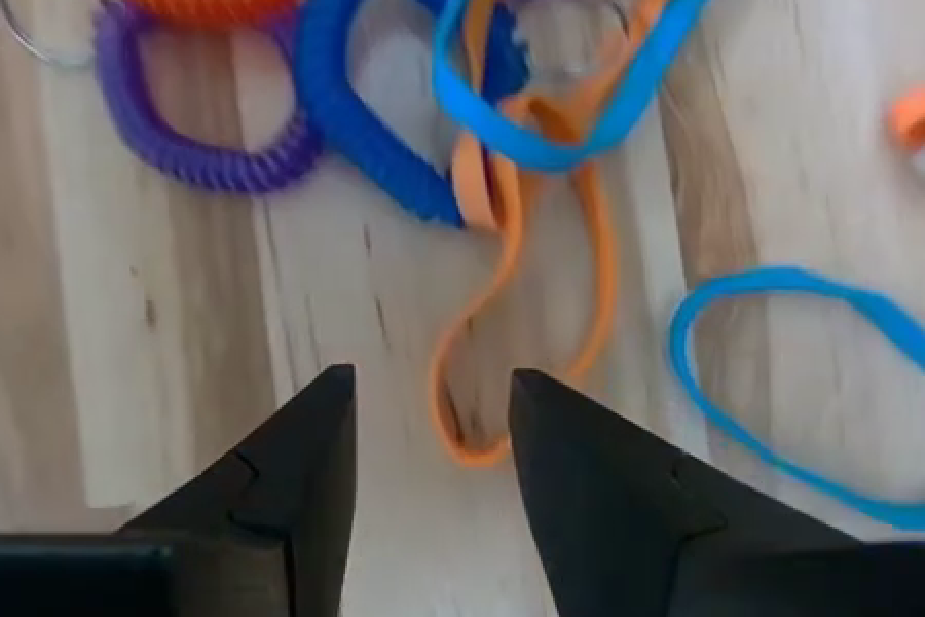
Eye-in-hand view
Q: With the purple coil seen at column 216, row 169 held still, would the gripper need to move right to line up with it? Reply YES or NO.
A: NO
Q: Should the gripper move up or down in the image if it needs to get away from the purple coil?
A: down
Q: Does 70 mm of forward motion undershoot the purple coil, in terms of where the gripper's fingertips end up? Reply YES or NO.
A: NO
